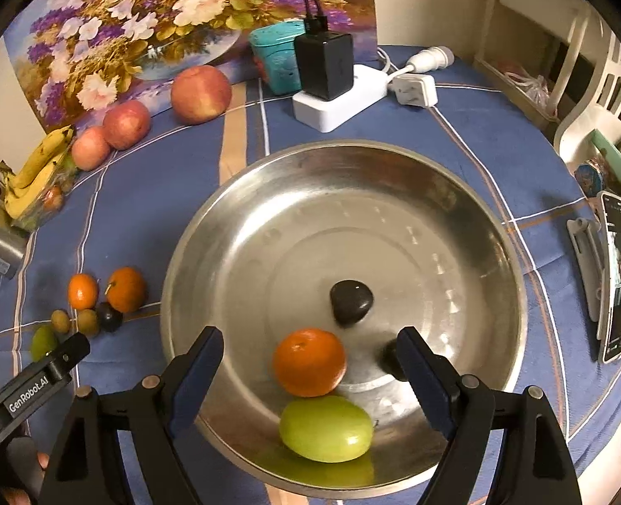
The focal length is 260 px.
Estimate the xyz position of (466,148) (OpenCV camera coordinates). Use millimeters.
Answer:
(161, -108, 211)

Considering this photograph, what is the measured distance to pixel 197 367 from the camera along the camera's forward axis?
0.252 feet

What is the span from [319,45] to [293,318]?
21.4cm

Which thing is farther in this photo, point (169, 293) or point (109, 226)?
point (109, 226)

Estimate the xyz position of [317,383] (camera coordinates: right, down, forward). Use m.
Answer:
(0.004, 0.066, 0.117)

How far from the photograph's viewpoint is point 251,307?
0.166 m

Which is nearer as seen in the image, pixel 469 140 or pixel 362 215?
pixel 362 215

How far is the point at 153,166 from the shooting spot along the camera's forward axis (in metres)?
0.242

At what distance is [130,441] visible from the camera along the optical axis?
124 millimetres

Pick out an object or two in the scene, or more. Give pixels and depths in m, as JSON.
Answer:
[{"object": "steel bowl", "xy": [235, 209], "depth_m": 0.178}, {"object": "orange", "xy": [309, 361], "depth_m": 0.119}, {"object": "green fruit", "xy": [326, 428], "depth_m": 0.101}]

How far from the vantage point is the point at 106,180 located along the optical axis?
251 millimetres

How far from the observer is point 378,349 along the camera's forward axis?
148mm

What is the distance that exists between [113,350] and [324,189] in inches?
8.91

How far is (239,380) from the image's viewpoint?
0.144 meters

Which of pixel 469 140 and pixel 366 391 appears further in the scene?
pixel 469 140

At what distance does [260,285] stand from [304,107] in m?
0.177

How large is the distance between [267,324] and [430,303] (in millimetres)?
110

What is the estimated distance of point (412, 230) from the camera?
178mm
